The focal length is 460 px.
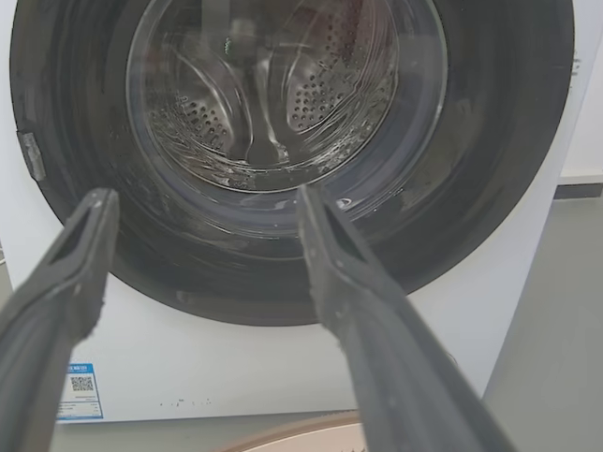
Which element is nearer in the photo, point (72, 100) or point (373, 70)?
point (72, 100)

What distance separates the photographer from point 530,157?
471 millimetres

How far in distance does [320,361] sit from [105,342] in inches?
10.92

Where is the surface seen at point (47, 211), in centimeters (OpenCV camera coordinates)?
(-26.4, -1.2, 44.3)

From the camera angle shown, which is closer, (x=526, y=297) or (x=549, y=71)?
(x=549, y=71)

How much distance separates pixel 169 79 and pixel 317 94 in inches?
6.38

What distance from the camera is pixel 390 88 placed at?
0.50 meters

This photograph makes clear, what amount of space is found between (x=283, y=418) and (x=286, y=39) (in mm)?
514

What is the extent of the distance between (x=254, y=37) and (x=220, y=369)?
1.365 feet

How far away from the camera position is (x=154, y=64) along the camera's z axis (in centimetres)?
41.9

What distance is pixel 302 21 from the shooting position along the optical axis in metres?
0.45

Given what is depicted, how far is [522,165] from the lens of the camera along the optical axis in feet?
1.55

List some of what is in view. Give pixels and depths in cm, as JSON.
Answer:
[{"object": "door", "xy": [70, 83], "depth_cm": 36.3}]

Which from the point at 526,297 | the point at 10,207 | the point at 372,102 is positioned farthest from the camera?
the point at 526,297

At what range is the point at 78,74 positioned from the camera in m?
0.36

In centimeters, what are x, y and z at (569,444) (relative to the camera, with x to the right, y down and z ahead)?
(36.8, 30.2, 73.2)

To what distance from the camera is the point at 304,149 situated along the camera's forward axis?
53.1cm

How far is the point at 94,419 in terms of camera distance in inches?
24.68
